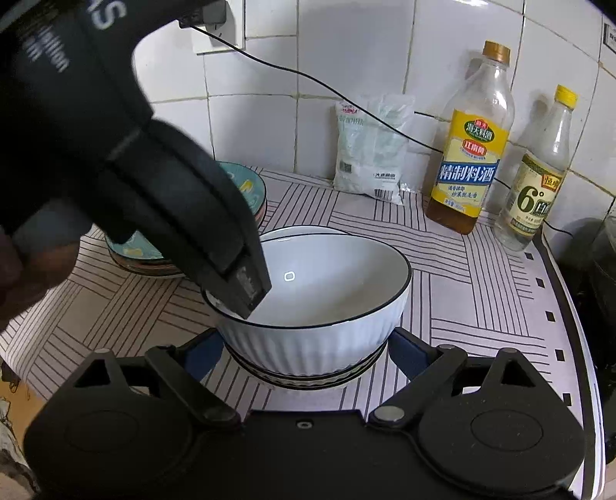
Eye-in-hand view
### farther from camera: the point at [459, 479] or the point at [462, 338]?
The point at [462, 338], it's more distant.

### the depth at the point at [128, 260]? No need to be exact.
Estimated at 26 centimeters.

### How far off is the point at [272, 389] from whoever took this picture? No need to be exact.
Somewhere near 21 centimeters.

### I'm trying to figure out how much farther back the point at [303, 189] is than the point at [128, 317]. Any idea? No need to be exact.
It's 16 centimeters farther away.

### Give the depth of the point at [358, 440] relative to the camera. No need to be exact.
That's 5 centimeters.

